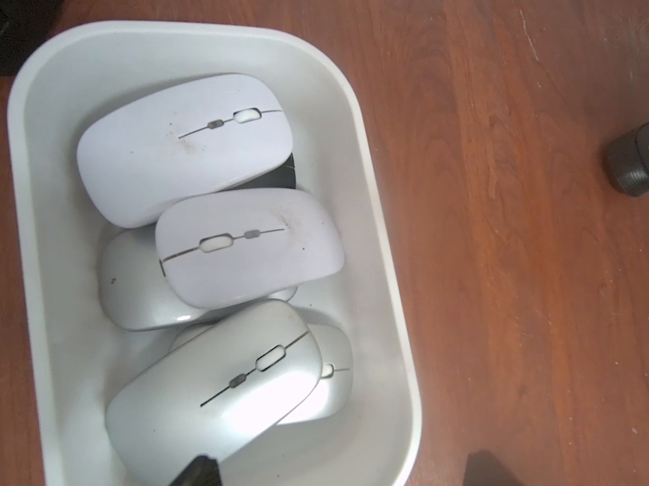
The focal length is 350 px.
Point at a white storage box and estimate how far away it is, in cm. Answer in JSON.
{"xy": [313, 481], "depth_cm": 20.0}
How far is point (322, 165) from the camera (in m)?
0.233
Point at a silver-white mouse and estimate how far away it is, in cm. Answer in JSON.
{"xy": [230, 381], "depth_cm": 17.3}
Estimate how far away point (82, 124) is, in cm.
18.8
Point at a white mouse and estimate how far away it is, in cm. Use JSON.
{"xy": [203, 135], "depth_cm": 18.2}
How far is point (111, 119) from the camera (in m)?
0.175
